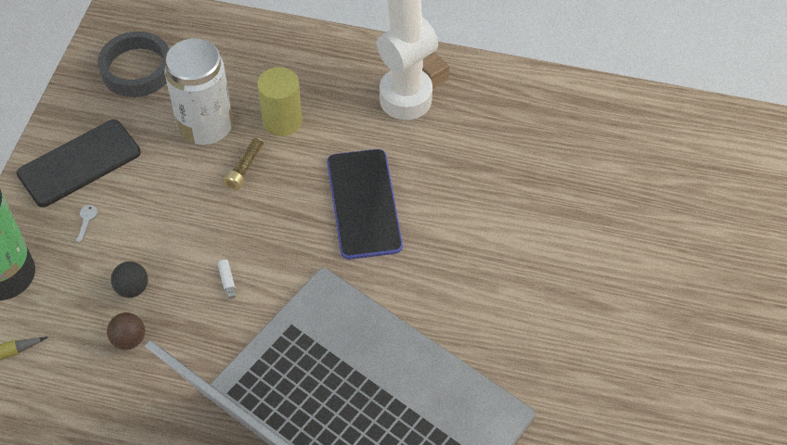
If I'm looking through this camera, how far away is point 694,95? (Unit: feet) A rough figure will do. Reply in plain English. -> Looking through the camera, point 694,95 is about 5 ft away.
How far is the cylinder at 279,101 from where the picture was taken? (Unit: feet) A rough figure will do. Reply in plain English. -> The cylinder at 279,101 sits 5 ft from the camera.
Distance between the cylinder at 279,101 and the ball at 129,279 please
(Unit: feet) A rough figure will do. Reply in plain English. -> As the crow flies, the cylinder at 279,101 to the ball at 129,279 is 1 ft.
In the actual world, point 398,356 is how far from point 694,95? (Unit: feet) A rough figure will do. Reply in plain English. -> Going straight from point 398,356 to point 694,95 covers 2 ft.
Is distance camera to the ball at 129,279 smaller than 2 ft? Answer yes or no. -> No
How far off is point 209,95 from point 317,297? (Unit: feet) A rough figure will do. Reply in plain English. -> The vector from point 317,297 to point 209,95 has a length of 1 ft.
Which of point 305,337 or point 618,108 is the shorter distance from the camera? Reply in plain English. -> Measured from the camera, the closer of point 305,337 and point 618,108 is point 305,337.
